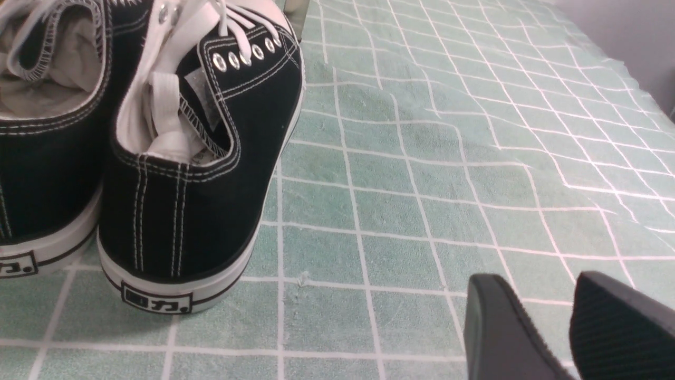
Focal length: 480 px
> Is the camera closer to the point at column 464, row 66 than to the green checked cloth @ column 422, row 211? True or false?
False
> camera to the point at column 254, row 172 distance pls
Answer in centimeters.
23.3 centimeters
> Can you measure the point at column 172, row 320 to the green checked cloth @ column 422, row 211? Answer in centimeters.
17.0 centimeters
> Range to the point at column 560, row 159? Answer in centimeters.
41.3 centimeters
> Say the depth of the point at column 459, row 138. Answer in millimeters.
395 millimeters
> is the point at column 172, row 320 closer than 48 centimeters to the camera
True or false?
True
